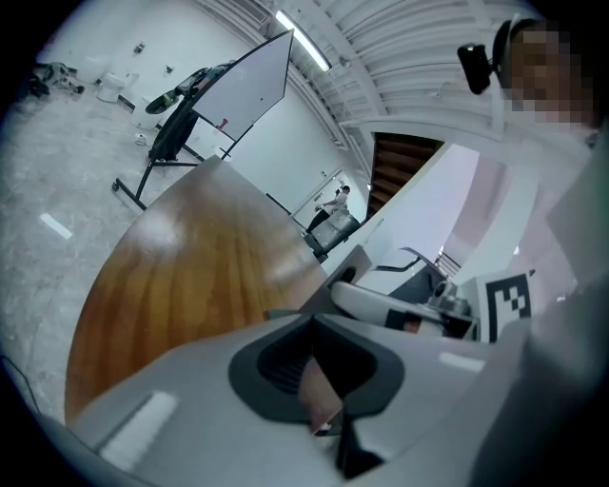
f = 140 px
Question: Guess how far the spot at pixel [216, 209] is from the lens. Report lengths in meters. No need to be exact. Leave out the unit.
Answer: 0.3

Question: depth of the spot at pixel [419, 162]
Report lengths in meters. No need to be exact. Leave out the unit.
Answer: 1.6

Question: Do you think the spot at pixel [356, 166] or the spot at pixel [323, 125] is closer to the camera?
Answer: spot at pixel [323, 125]

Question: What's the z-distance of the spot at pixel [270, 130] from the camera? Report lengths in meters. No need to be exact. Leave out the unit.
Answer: 2.4

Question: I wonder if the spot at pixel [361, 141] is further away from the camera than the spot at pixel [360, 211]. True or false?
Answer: false

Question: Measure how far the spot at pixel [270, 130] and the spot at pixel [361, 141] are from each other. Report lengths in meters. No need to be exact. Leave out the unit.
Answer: 1.8

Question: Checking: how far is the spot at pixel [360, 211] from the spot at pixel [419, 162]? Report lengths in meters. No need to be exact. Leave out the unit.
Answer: 2.5

